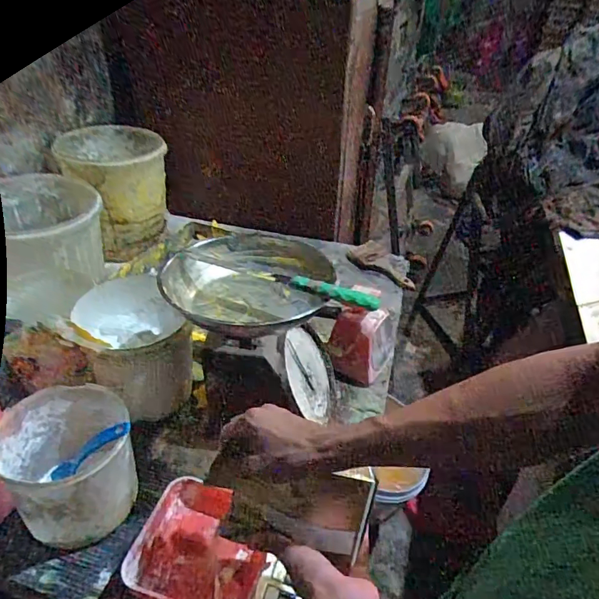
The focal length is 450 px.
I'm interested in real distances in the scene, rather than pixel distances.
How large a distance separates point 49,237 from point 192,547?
599 millimetres

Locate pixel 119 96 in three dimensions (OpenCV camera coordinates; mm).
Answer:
(-442, -498, 1116)

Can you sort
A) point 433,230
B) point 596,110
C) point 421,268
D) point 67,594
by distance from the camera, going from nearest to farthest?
point 67,594, point 596,110, point 421,268, point 433,230

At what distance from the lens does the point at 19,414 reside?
61.4 centimetres

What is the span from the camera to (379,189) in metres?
2.68

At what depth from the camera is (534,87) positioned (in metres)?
1.37

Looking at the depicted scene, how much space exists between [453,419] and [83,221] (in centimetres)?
79.1

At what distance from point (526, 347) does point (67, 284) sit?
1694mm

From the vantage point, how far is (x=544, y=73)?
1.37 metres

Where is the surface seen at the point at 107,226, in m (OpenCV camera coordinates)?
(-0.459, -0.175, 1.084)

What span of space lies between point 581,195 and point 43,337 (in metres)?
1.33

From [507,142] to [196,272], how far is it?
3.869ft

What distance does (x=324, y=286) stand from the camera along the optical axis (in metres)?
0.58

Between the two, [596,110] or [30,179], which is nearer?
[30,179]

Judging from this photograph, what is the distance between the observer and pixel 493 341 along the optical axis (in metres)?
1.88

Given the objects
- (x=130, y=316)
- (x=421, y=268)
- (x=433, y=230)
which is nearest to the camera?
(x=130, y=316)

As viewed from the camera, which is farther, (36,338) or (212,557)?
(36,338)

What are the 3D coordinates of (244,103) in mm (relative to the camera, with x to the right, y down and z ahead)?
(-122, -439, 1017)

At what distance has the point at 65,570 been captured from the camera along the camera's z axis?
0.60m

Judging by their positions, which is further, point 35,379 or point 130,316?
point 130,316

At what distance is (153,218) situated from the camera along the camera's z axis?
113.8 centimetres

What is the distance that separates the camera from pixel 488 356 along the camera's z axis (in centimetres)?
187.1

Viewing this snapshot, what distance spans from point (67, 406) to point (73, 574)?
0.720 feet
